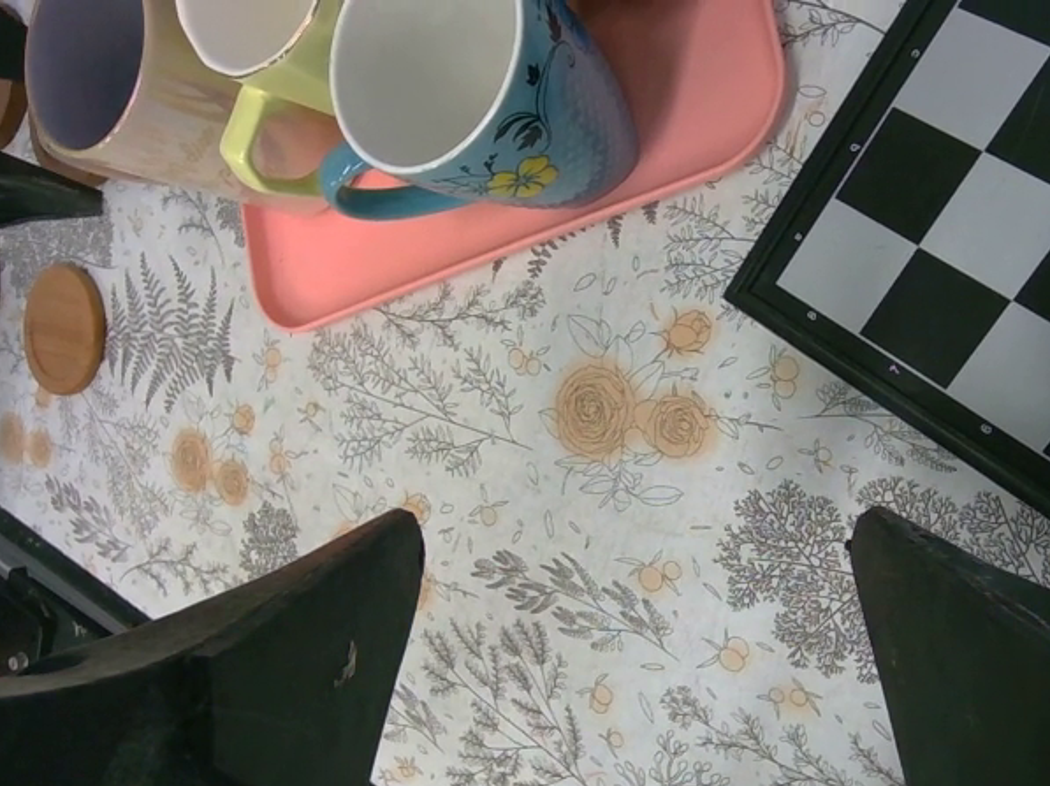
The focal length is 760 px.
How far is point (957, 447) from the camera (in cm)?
25.4
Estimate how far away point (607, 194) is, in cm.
31.7
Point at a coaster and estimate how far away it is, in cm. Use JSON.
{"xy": [60, 320], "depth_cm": 52.0}
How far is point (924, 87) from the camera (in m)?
0.256
